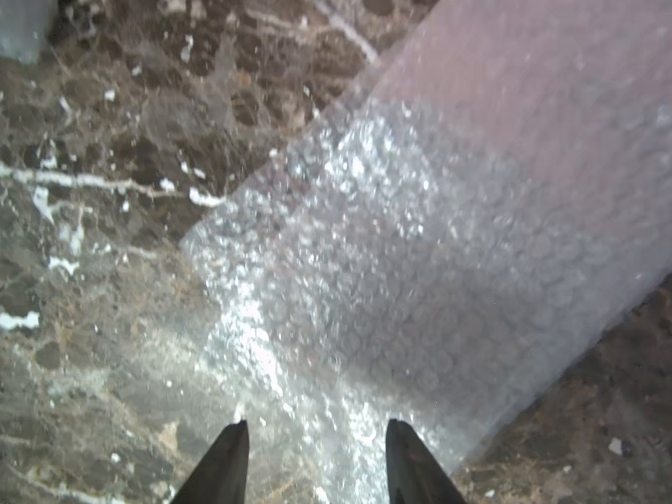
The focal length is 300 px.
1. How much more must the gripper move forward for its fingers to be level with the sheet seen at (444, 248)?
75 mm.
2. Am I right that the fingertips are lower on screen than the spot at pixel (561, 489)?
No.
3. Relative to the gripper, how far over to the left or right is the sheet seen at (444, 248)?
Right: 65 mm.
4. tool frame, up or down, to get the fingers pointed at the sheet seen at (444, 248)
Up.
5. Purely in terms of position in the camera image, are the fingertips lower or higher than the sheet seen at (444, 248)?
Lower.
